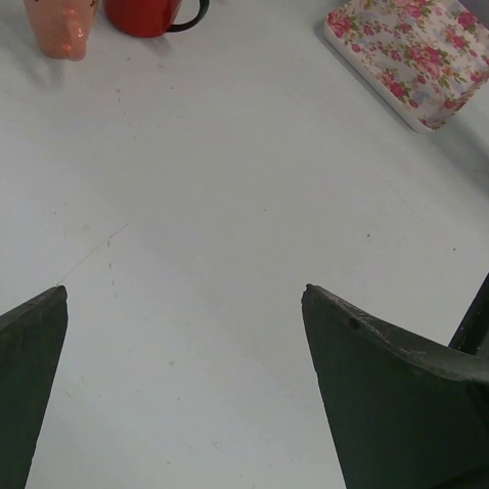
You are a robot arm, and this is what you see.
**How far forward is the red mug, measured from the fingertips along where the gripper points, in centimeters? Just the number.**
37.4

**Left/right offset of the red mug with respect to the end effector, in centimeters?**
left: 5.2

